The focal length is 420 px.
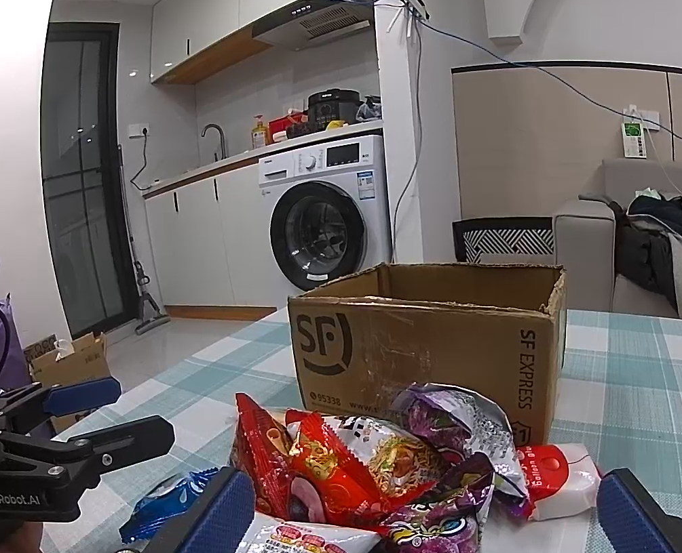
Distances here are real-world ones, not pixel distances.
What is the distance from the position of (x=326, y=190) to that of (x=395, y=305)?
4.916ft

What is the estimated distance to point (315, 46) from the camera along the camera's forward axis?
7.449 ft

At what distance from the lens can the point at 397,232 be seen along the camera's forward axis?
5.441ft

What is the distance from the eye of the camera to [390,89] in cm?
153.0

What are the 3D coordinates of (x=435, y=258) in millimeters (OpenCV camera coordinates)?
(397, -80, 1748)

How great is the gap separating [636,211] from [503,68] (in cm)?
102.8

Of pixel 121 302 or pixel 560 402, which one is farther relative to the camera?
pixel 121 302

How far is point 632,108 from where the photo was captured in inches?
56.79

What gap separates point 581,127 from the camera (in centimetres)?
162.1

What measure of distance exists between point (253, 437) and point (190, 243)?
2.429 metres

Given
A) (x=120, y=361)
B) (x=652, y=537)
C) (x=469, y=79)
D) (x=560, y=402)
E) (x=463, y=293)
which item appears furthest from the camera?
(x=120, y=361)

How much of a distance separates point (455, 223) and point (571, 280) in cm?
88.3

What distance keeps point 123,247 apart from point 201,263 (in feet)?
2.089

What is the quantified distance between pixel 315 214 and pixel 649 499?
1.800 meters

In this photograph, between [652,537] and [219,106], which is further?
[219,106]

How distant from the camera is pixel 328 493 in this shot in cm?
16.8

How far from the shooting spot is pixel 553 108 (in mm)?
1679

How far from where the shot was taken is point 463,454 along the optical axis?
0.192m

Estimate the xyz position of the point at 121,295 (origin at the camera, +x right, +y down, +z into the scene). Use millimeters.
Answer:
(-1489, 58, 2533)

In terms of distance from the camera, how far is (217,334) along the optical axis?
7.332 ft

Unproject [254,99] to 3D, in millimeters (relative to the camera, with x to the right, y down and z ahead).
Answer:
(-615, -1184, 2573)

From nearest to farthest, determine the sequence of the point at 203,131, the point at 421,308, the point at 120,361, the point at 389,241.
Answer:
1. the point at 421,308
2. the point at 389,241
3. the point at 120,361
4. the point at 203,131

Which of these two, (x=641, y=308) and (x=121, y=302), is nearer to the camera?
(x=641, y=308)
